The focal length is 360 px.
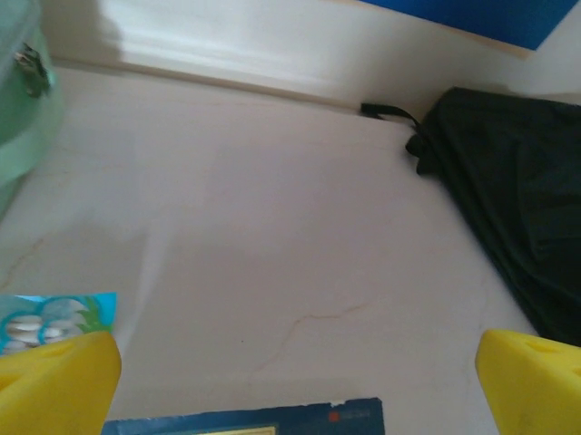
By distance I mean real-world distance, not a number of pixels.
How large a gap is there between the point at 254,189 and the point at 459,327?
0.240 m

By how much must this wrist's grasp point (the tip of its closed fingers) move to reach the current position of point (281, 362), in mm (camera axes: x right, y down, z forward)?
(-9, 75, 177)

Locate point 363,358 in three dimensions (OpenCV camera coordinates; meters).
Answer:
(0.059, 0.116, 0.290)

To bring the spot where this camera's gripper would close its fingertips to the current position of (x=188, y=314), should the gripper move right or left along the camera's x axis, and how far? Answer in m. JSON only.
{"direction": "left", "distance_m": 0.080}

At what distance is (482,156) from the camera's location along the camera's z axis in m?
0.412

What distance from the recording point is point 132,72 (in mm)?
432

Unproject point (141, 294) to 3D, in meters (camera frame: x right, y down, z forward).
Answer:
(-0.114, 0.059, 0.270)

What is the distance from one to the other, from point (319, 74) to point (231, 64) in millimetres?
119

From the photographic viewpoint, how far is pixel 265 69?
469 millimetres

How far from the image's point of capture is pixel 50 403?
0.232 ft

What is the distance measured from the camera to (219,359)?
10.18 inches

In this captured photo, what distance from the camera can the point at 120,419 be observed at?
0.219 m

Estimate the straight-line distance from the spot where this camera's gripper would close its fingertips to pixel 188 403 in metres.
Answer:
0.183

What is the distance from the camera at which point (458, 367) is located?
12.22 inches

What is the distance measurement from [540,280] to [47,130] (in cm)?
47.7

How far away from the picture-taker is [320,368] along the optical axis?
27.5 cm

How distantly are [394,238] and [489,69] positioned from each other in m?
0.334

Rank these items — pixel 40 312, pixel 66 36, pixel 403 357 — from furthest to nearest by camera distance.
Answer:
pixel 66 36 → pixel 403 357 → pixel 40 312

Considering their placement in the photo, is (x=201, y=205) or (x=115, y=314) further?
(x=201, y=205)

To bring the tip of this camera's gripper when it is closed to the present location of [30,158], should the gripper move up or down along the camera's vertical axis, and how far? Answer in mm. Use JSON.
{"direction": "up", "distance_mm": 80}

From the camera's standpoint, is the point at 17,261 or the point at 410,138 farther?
the point at 410,138

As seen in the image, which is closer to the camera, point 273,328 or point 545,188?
point 273,328

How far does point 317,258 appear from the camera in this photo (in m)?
0.336

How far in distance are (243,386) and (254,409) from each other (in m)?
0.017

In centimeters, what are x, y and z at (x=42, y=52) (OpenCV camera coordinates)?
(-21.0, -13.9, 29.8)

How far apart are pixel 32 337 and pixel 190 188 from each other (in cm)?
17.3

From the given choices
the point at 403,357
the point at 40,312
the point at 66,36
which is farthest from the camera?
the point at 66,36
